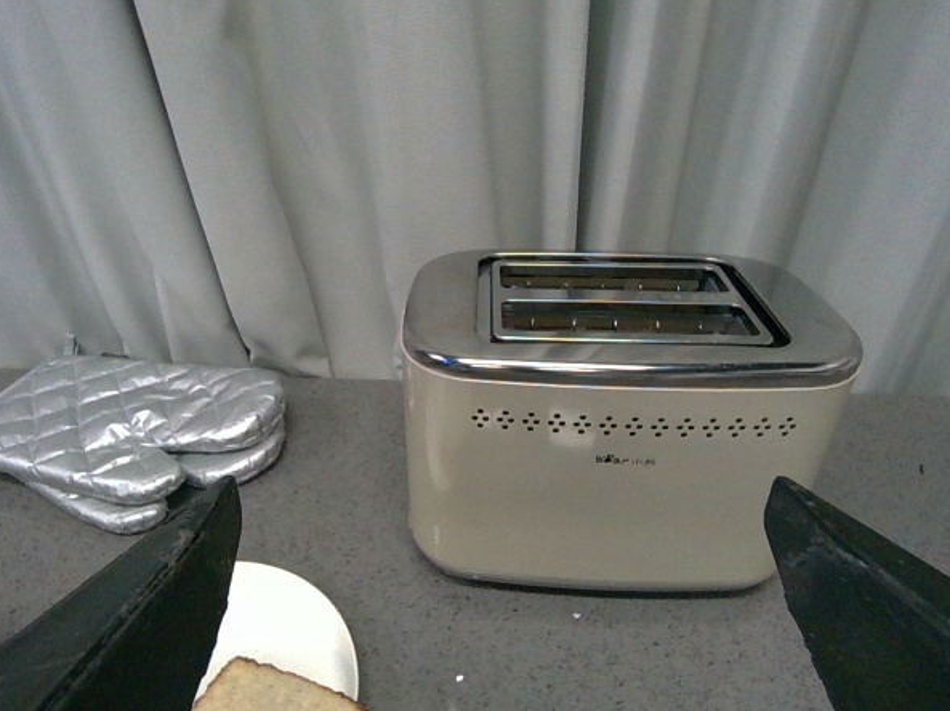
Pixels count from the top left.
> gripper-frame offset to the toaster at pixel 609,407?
right: 3.1 inches, down: 4.6 inches, forward: 7.5 inches
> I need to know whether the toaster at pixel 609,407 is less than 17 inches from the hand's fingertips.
yes
